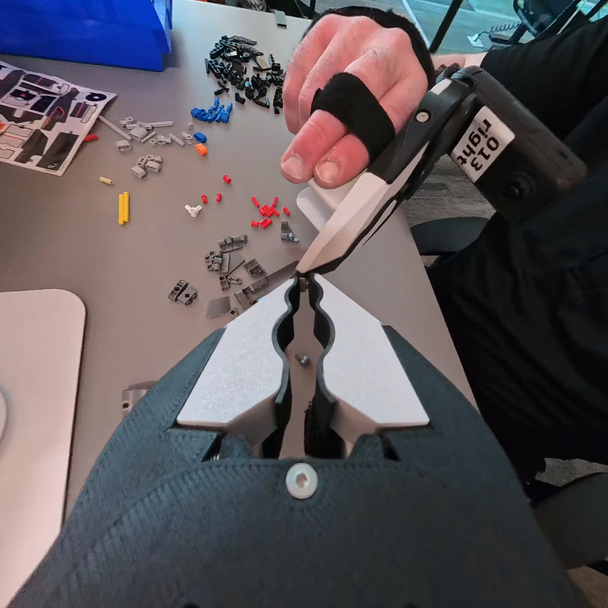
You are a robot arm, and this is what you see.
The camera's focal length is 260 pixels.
<question>How far back from the lens is the blue bin at [82, 29]? Use millimetres.</question>
<answer>319 mm</answer>
<question>How far off is the grey table at [98, 263] from whoever took this picture? Use millimetres.</question>
<answer>260 mm</answer>
<question>Guess how far the sticker sheet at [42, 115] is from the lens. Use millimetres.</question>
<answer>308 mm</answer>
<question>Please compute the straight-line distance between the sticker sheet at [42, 115] and the grey table at [98, 263]. Use millimetres.</question>
<answer>219 mm</answer>
<question>How far from the camera would you say the white base plate at [33, 378] is? Use millimetres.</question>
<answer>212 mm</answer>
<question>Give me the direct distance from the blue bin at [82, 29] to the white base plate at [33, 378]. Use millimetres.</question>
<answer>423 mm</answer>
<question>The surface at [539, 11] is how far from the camera? Use millimetres.</question>
<answer>1866 mm</answer>
